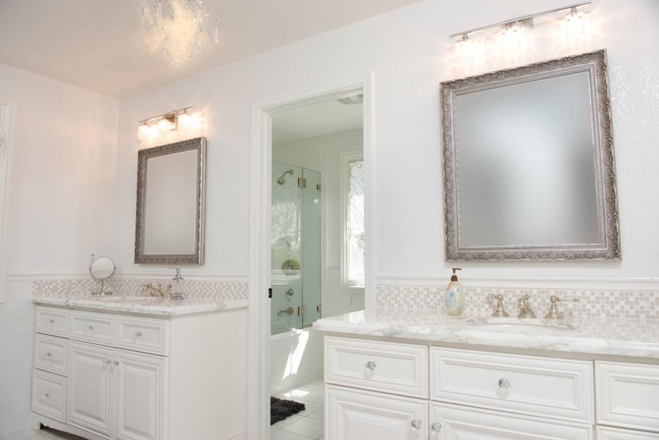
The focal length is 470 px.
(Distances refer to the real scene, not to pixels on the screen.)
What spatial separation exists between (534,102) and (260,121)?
1.62 meters

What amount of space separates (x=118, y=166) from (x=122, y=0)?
1652 millimetres

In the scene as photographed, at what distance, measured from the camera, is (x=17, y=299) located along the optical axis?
316cm

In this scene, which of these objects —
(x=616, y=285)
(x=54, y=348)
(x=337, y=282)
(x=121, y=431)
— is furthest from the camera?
(x=337, y=282)

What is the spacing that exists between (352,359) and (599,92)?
148cm

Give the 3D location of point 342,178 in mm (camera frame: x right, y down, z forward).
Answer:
(125, -407, 4586)

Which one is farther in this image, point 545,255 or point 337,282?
point 337,282

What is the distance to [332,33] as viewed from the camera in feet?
8.88

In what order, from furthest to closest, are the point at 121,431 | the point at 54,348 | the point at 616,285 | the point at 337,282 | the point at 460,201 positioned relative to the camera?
1. the point at 337,282
2. the point at 54,348
3. the point at 121,431
4. the point at 460,201
5. the point at 616,285

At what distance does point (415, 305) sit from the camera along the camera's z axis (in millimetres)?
2281

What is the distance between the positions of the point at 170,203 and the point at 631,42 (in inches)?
110

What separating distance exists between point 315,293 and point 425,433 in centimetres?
288

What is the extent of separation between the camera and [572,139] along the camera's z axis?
1.98m

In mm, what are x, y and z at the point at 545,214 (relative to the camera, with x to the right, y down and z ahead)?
(926, -22, 2014)

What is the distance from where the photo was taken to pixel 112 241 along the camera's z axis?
3.70 metres

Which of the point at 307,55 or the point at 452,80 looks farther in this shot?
the point at 307,55

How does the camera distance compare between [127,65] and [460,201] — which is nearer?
[460,201]

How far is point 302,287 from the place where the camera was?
4.30 metres

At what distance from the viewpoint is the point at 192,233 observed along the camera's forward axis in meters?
3.16

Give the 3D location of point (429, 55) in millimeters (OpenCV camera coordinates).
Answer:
(502, -828, 2363)

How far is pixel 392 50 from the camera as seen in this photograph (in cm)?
248

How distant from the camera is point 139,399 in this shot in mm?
2521

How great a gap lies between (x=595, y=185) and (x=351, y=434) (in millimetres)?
1389
